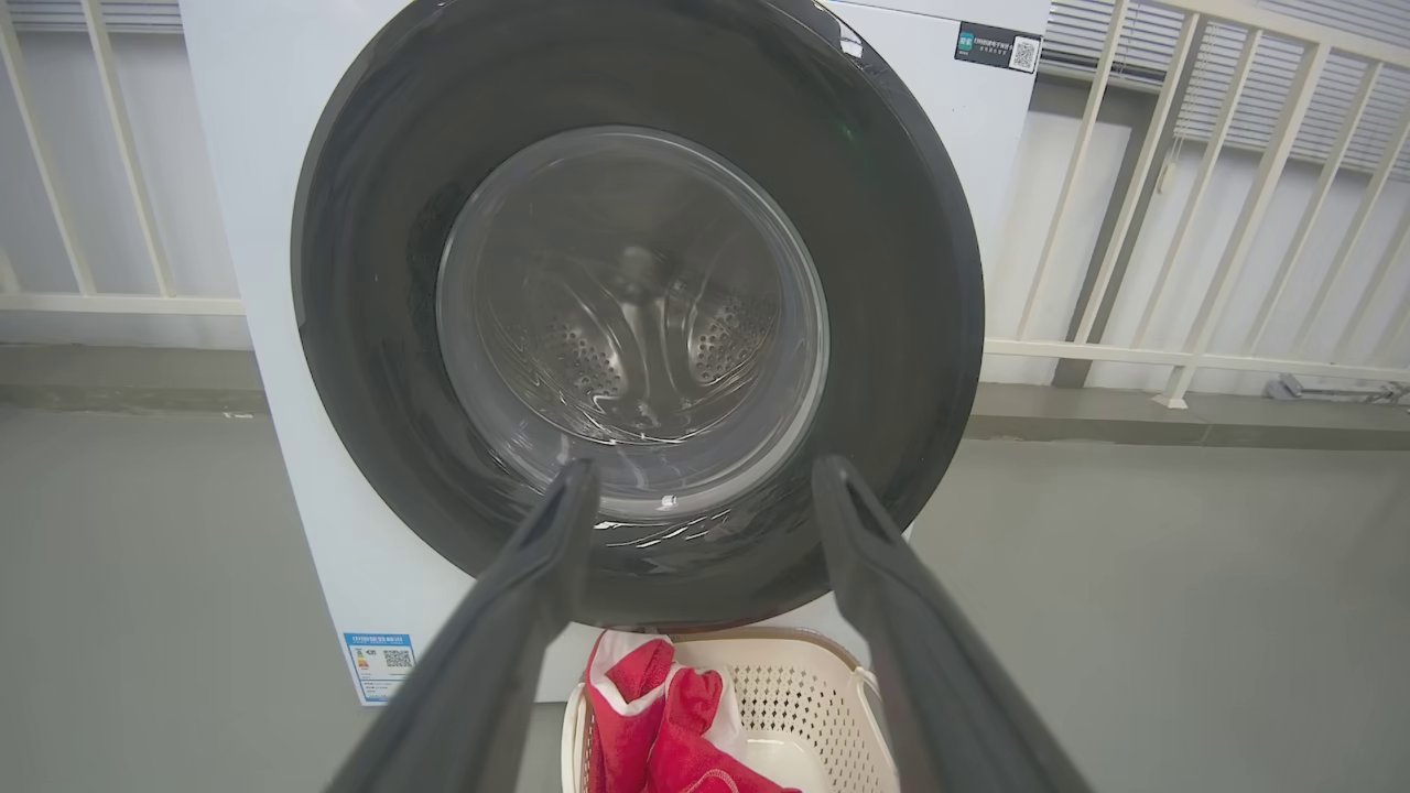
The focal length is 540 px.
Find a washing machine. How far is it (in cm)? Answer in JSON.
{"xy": [614, 216], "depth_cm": 41.8}
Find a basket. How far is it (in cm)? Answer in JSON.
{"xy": [815, 739], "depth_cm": 56.4}
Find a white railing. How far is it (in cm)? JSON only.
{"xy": [125, 304], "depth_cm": 110.8}
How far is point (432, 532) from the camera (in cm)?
45.1
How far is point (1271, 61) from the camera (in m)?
1.16
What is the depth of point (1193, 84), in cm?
120.5
